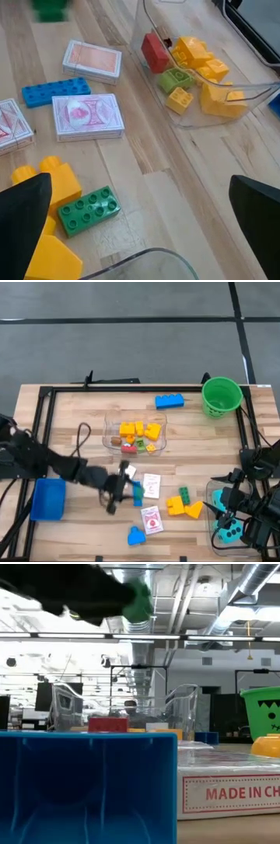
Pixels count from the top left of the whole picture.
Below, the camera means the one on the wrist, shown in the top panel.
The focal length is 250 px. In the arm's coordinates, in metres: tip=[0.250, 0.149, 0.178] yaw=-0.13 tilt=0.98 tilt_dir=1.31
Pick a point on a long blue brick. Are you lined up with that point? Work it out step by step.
Long blue brick: at (57, 92)
Spot straight below the gripper: (93, 262)
Error right in the image ≈ -0.066 m
Error up in the image ≈ 0.222 m
Image right, in the arm's axes = (cos(yaw), sin(yaw)) = (cos(-0.13), sin(-0.13)) = (0.992, -0.130)
Image up, in the arm's axes = (-sin(yaw), cos(yaw)) = (0.130, 0.992)
Move = error right × image right + error up × image up = -0.066 × (0.992, -0.130) + 0.222 × (0.130, 0.992) = (-0.037, 0.229) m
Target = tip + move = (0.250, 0.149) + (-0.037, 0.229) = (0.213, 0.378) m
Length of the move = √((-0.037)² + 0.229²) = 0.232 m
Lined up (within 0.02 m)? 0.232 ≥ 0.02, so no
